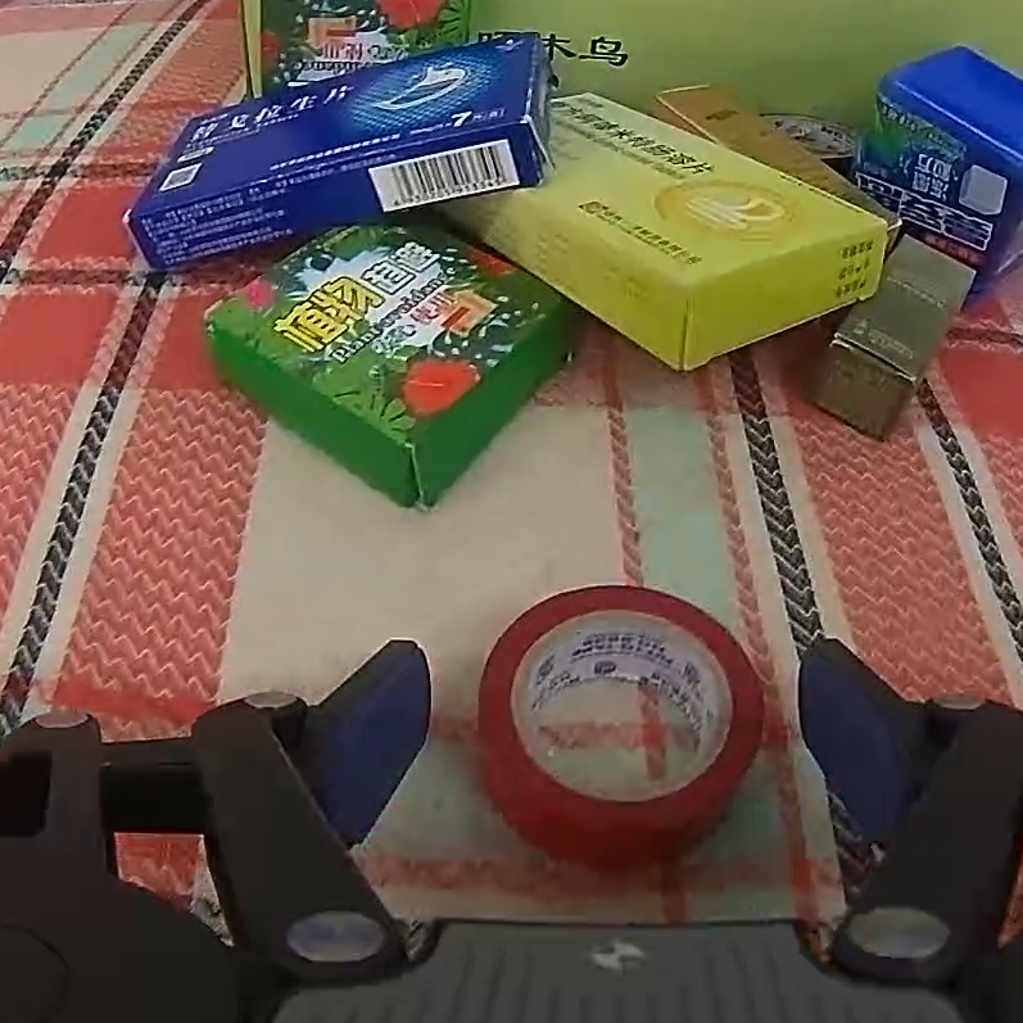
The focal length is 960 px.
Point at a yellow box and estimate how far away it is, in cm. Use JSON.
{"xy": [688, 243], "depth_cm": 19.9}
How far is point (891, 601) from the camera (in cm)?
19.3
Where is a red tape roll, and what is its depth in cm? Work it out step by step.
Position in the image: (630, 637)
Edge pixels: (489, 654), (732, 793)
Apparent size = sqrt((732 - 489)^2 + (793 - 654)^2) = 280 px
Physical size: about 4.5 cm
Depth = focal length * physical size / apparent size = 960 * 4.5 / 280 = 15.4 cm
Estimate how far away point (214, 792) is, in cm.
7.8
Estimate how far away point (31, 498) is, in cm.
18.0
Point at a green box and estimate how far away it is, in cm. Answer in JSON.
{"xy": [395, 348], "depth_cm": 20.0}
